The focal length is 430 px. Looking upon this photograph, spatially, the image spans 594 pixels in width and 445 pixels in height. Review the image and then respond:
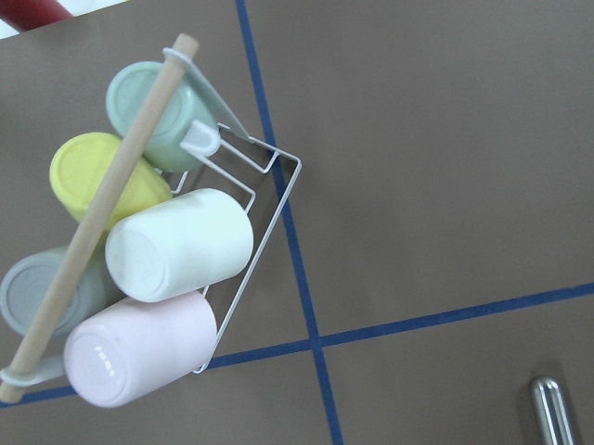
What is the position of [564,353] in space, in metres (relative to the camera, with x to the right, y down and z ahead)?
(0.234, 0.113, 0.376)

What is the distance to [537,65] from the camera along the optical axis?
0.41m

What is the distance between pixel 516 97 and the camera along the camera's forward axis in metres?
0.41

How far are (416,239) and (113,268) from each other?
0.859ft

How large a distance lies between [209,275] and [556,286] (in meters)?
0.30

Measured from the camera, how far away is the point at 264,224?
0.42 metres

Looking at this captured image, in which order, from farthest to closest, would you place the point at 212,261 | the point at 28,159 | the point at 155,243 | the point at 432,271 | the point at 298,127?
1. the point at 28,159
2. the point at 298,127
3. the point at 432,271
4. the point at 212,261
5. the point at 155,243

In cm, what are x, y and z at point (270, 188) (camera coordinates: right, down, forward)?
(-2.7, -3.6, 42.6)

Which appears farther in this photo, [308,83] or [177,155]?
[308,83]

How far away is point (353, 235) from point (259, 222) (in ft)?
0.30

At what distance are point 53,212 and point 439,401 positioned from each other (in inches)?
16.73

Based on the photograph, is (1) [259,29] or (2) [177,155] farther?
(1) [259,29]

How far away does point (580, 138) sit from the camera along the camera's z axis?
1.298 feet

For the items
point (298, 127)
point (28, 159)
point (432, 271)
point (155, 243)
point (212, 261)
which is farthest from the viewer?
point (28, 159)

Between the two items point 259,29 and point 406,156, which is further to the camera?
point 259,29

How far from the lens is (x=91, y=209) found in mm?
262

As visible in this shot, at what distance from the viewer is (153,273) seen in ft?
0.88

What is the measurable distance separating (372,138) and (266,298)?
7.30 inches

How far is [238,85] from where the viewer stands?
0.44 metres

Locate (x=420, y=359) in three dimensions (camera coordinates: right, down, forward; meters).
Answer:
(0.111, 0.121, 0.390)

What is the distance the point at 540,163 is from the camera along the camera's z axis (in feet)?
1.30

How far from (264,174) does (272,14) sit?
0.17 meters

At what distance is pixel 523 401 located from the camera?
14.79 inches
